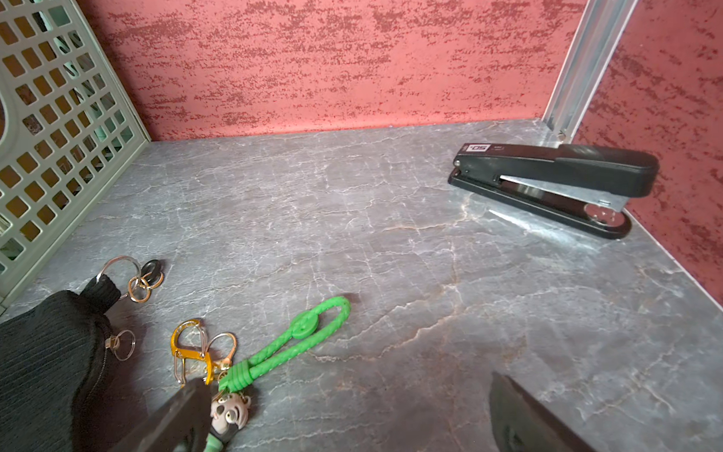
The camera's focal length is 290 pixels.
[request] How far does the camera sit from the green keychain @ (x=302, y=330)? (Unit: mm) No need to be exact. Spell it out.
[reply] One hundred ninety-nine millimetres.
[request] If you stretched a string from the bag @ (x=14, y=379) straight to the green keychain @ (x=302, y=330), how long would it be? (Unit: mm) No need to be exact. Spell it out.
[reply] One hundred sixty-three millimetres.
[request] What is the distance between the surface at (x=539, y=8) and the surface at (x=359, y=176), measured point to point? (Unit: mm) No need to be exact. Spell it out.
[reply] Two hundred eighty-eight millimetres.
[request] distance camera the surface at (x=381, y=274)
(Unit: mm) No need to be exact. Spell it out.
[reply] Two hundred forty-one millimetres.
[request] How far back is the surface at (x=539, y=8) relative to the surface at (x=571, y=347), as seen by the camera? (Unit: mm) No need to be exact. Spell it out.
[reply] One hundred sixty-five millimetres.
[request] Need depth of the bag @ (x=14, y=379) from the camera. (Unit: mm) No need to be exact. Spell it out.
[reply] One hundred fifty-four millimetres.
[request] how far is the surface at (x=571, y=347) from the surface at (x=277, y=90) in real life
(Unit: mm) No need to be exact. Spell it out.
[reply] Four hundred sixteen millimetres.
